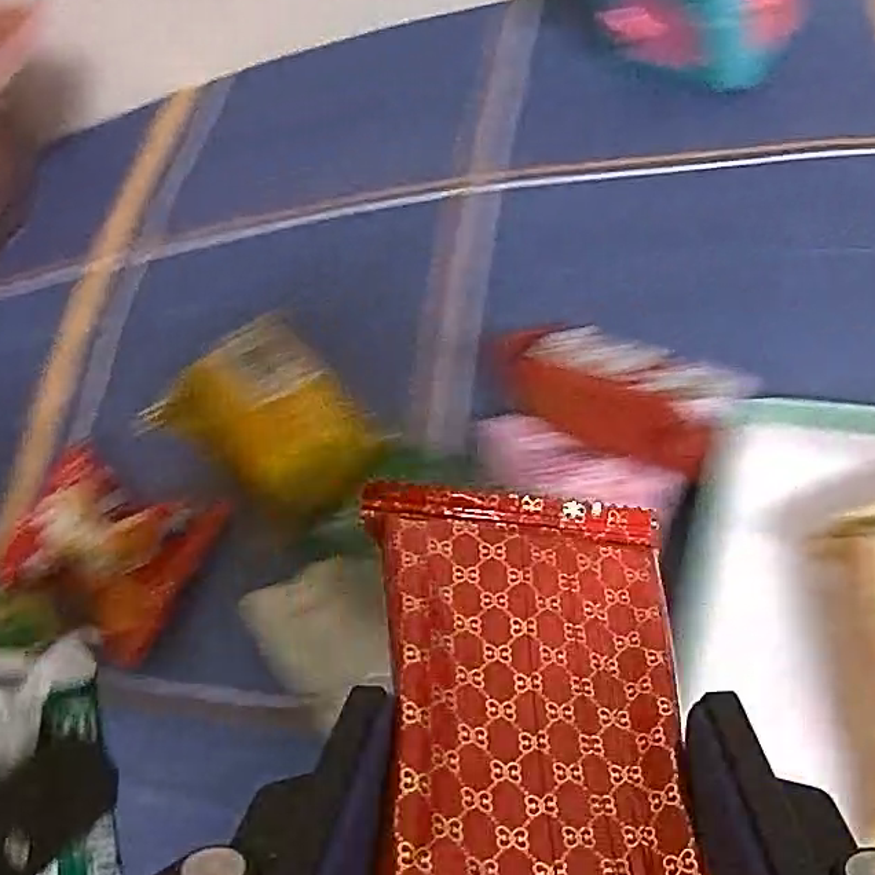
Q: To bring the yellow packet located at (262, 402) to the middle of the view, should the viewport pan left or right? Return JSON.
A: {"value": "left"}
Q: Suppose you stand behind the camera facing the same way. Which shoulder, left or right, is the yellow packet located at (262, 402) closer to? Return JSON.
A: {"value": "left"}
